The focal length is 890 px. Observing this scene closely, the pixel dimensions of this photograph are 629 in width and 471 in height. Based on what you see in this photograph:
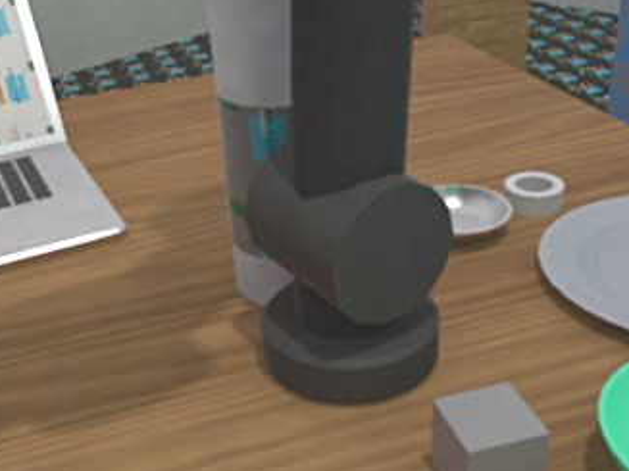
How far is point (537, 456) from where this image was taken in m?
0.464

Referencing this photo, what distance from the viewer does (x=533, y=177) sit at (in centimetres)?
78.9

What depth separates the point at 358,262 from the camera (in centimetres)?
50.6

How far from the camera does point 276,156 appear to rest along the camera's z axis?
0.560m

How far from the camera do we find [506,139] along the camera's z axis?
35.92 inches
